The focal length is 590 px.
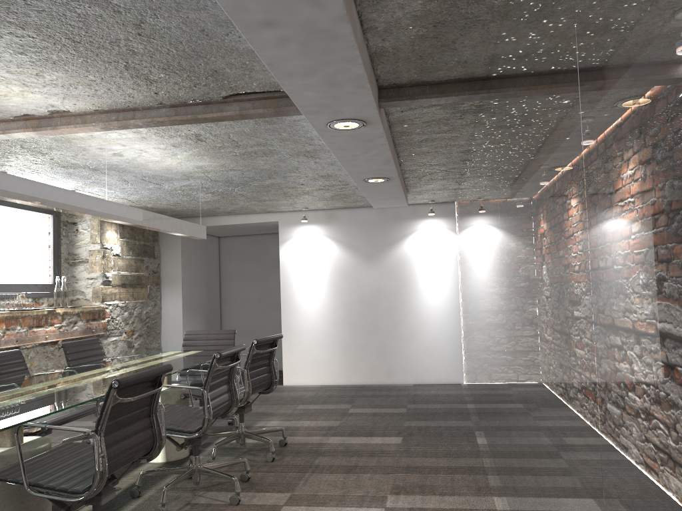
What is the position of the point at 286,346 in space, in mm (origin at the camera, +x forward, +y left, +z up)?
(7274, 677, -1120)

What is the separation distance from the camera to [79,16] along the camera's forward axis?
2.10 m

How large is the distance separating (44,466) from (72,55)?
67.1 inches

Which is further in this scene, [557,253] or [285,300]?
[285,300]

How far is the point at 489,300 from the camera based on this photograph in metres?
3.24

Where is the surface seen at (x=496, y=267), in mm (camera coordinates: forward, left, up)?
(2825, -744, -59)

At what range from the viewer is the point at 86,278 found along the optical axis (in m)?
6.25

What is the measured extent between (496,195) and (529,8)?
1127mm

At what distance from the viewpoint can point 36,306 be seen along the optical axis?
18.9ft

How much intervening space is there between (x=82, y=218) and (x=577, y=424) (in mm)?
6016

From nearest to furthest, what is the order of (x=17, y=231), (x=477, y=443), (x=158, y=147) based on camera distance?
1. (x=158, y=147)
2. (x=477, y=443)
3. (x=17, y=231)

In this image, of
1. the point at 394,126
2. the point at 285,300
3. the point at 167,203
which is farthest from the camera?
the point at 285,300

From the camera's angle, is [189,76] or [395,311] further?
[395,311]

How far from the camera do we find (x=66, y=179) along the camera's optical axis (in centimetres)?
492

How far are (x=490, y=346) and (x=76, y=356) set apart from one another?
9.79 feet

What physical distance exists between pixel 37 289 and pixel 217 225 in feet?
7.74

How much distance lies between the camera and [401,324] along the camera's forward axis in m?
7.07

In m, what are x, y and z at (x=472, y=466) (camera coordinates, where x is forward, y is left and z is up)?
(3.74, -0.83, -1.34)

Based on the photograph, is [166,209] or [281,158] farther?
[166,209]

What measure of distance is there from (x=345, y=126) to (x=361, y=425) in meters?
2.83

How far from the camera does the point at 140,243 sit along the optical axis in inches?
279

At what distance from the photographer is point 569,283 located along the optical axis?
1.32 metres

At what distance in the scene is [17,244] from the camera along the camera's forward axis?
555 cm
